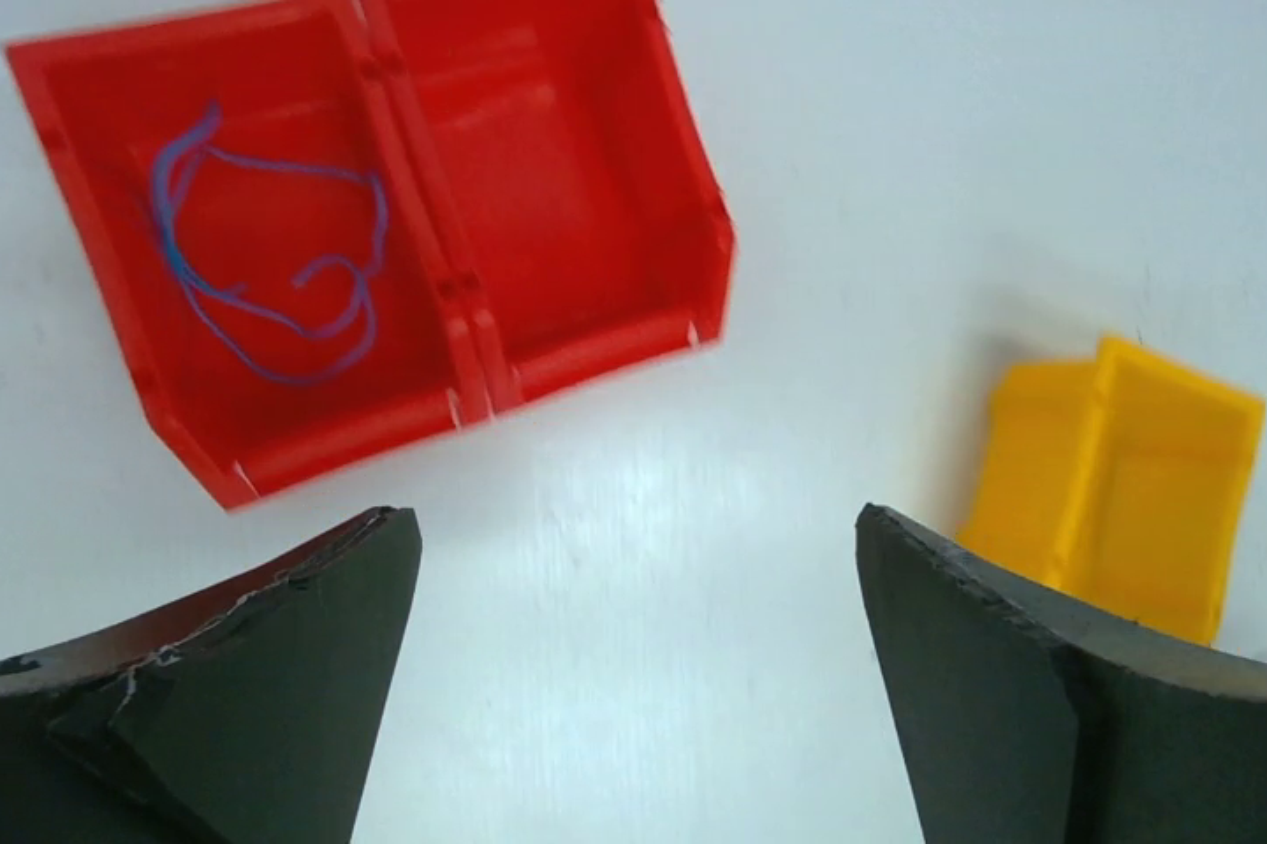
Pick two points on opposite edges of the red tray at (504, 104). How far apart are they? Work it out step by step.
Actual size: about 23.6 cm
Edge pixels: (98, 284), (678, 83)
Size in the image = sqrt((678 - 98)^2 + (284 - 83)^2) = 614 px
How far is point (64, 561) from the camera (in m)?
0.331
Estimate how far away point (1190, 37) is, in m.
0.500
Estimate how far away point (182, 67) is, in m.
0.290
